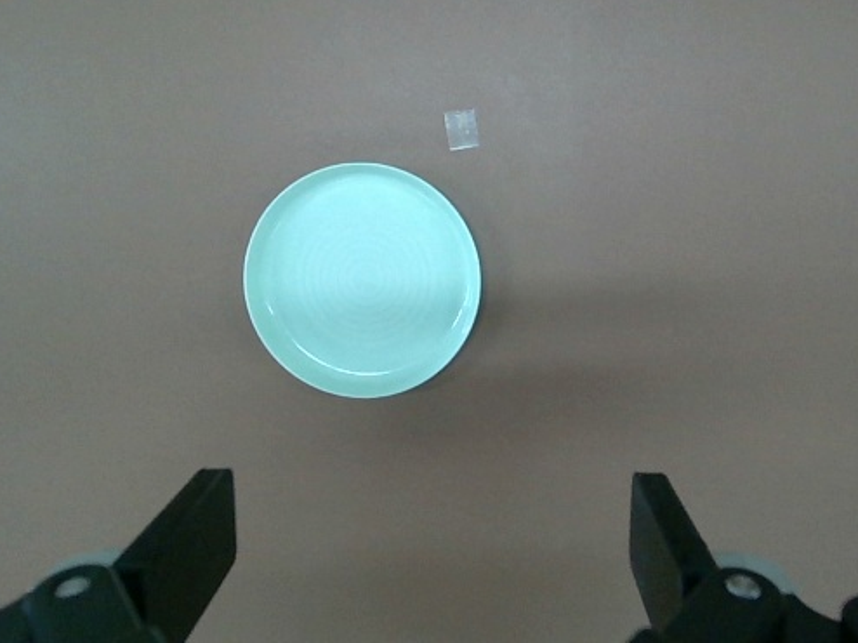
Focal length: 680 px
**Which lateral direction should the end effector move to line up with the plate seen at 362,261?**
left

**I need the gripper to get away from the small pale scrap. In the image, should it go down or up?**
down

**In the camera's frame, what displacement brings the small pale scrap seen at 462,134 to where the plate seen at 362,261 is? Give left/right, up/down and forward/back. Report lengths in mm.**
left 80 / down 99 / forward 5

